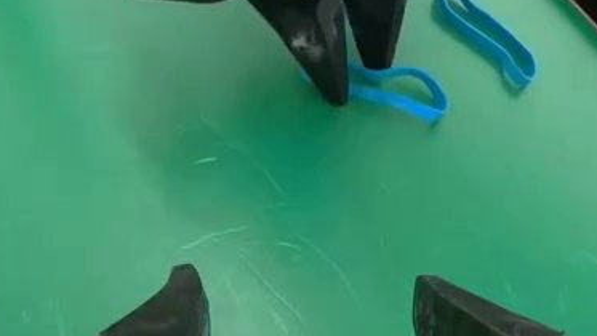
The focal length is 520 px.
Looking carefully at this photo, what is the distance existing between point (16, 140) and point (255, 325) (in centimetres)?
13.0

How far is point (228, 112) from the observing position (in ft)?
0.815

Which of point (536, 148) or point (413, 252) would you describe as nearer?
point (413, 252)

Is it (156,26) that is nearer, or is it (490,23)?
(156,26)

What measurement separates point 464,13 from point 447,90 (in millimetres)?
65

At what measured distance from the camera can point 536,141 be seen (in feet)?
0.914

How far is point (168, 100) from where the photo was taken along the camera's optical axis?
24.6 cm

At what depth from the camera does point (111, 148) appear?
22.5 cm

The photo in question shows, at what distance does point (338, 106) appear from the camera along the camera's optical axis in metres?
0.264

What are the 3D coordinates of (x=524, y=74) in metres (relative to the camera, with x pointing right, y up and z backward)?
(0.123, 0.051, -0.295)

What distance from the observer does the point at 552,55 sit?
0.321 meters

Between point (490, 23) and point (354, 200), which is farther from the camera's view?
point (490, 23)

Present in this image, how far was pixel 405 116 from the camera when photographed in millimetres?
270

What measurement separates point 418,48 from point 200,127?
136 mm

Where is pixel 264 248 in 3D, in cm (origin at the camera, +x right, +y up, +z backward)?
(-1.4, -3.4, -21.3)

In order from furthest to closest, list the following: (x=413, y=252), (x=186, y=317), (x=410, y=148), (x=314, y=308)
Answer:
(x=410, y=148)
(x=413, y=252)
(x=314, y=308)
(x=186, y=317)

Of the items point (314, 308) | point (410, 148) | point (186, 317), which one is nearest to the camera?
point (186, 317)

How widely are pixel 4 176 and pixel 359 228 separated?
0.151 metres

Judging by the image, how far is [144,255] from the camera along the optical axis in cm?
20.1

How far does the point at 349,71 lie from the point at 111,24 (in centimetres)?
12.5

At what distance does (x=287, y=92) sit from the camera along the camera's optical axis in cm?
26.3

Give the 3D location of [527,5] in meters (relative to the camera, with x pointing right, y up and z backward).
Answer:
(0.144, 0.102, -0.343)

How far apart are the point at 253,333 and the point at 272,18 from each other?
13.7 cm
